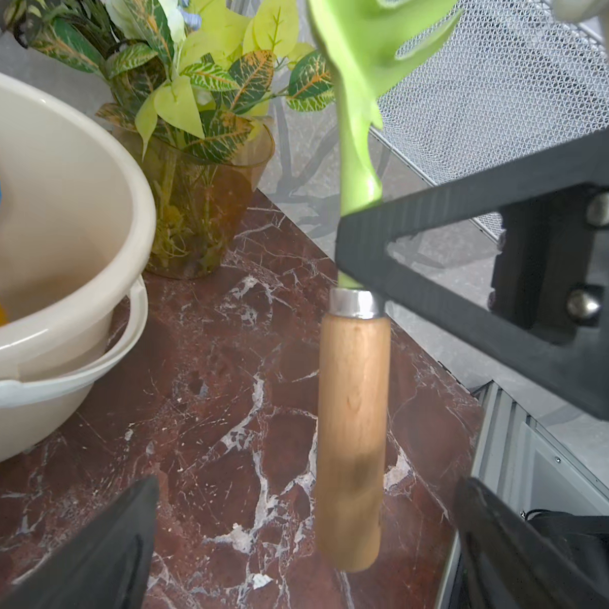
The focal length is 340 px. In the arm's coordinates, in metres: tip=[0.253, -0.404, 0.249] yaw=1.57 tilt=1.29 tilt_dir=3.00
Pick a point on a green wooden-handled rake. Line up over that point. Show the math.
Green wooden-handled rake: at (353, 421)
Going straight down, the gripper lands at: (162, 601)
Offset right in the image ≈ 0.011 m
Offset up in the image ≈ 0.017 m
Image right, in the arm's axes = (cos(yaw), sin(yaw)) = (cos(1.57), sin(1.57)) = (0.001, 1.000)
Image up, in the arm's axes = (-sin(yaw), cos(yaw)) = (-1.000, 0.001)
Move = offset right × image right + offset up × image up = 0.011 × (0.001, 1.000) + 0.017 × (-1.000, 0.001) = (-0.017, 0.011) m
Goal = tip + move = (0.253, -0.404) + (-0.017, 0.011) = (0.236, -0.393) m
Distance to move = √((-0.017)² + 0.011²) = 0.02025 m
Lined up before moving (within 0.02 m)? 0.02025 ≥ 0.02, so no
